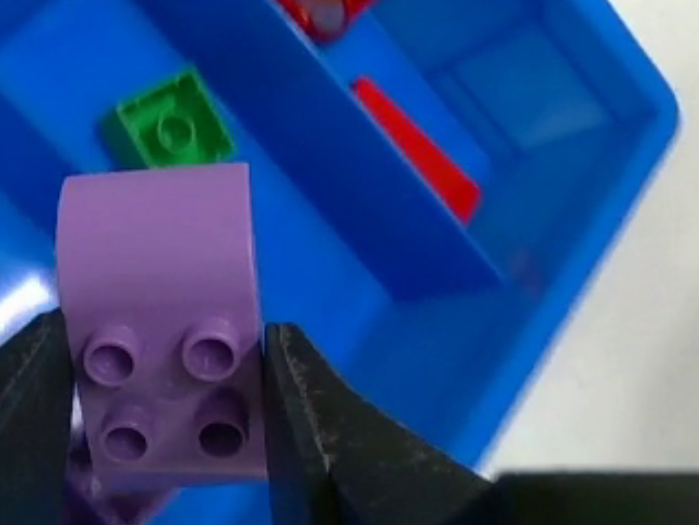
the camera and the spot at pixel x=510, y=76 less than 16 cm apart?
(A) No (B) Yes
A
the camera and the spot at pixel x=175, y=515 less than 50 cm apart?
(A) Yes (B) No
A
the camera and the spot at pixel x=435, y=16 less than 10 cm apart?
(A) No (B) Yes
A
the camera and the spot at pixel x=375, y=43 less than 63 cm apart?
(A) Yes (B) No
A
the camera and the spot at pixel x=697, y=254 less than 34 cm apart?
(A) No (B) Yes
A
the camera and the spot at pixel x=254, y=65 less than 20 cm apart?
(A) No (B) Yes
A
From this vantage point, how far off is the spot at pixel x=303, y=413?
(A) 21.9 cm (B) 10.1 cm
B
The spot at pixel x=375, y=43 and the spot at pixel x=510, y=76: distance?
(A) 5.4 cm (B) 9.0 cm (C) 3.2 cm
A
